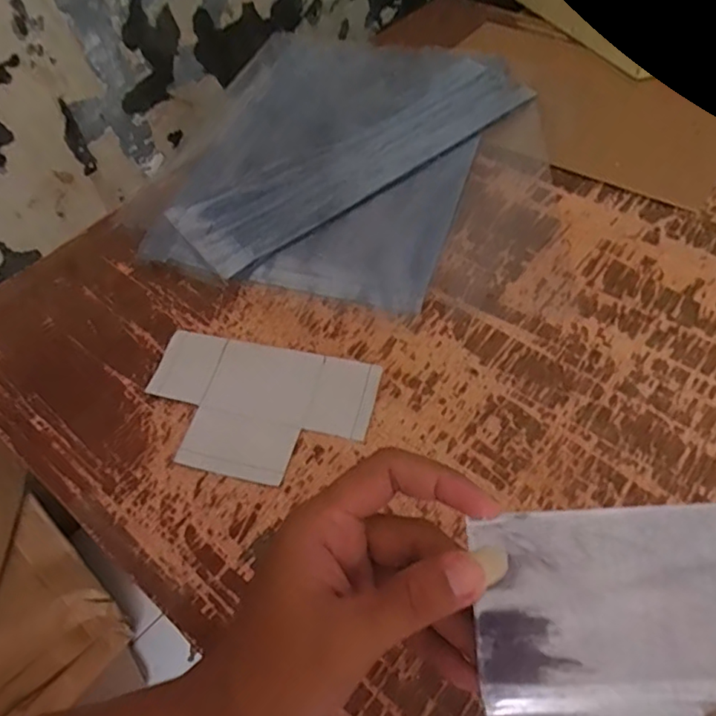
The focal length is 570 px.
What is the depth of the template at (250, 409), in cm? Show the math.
Opposite edges: (145, 391), (367, 430)
Actual span ≈ 16.2 cm
Span in the image = √((367 − 145)² + (430 − 391)²) = 225 px
Depth = focal length × actual span ÷ span in the image = 570 × 16.2 ÷ 225 = 41.0 cm
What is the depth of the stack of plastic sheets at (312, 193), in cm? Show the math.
Opposite edges: (141, 256), (532, 92)
Actual span ≈ 43.3 cm
Span in the image = √((532 − 141)² + (256 − 92)²) = 424 px
Depth = focal length × actual span ÷ span in the image = 570 × 43.3 ÷ 424 = 58.2 cm
